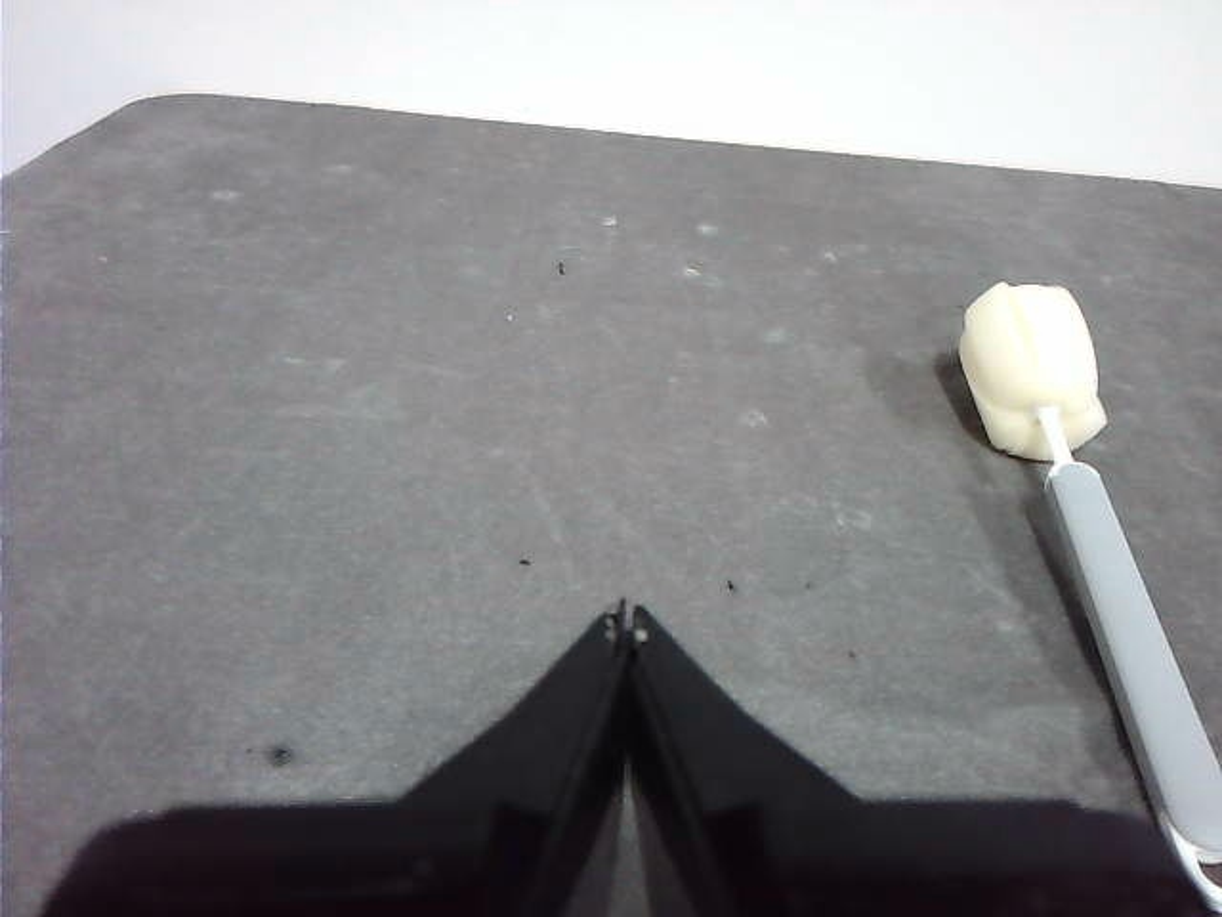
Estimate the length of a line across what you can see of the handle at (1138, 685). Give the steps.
Physical size ≈ 2.0 cm
Edges: (1115, 696), (1178, 669)
Size in pixels = √((1178 − 1115)² + (696 − 669)²) = 69 px
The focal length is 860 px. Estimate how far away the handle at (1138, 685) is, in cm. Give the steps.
Distance = focal length × physical size ÷ size in pixels = 860 × 2.0 ÷ 69 = 24.9 cm
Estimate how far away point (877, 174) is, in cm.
68.5
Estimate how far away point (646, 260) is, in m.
0.513
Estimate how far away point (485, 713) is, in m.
0.246
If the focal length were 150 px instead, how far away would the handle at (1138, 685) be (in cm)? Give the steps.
Distance = focal length × physical size ÷ size in pixels = 150 × 2.0 ÷ 69 = 4.3 cm
